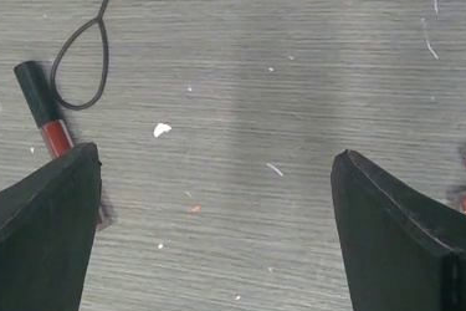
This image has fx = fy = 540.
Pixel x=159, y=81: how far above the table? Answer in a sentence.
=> Relative to the table, the height of pixel x=159, y=81 is 0.0 cm.
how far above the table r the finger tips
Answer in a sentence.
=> To bring its tips level with the table, the hand must descend 12.8 cm.
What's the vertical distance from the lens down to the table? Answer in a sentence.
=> The camera is 27.0 cm above the table.
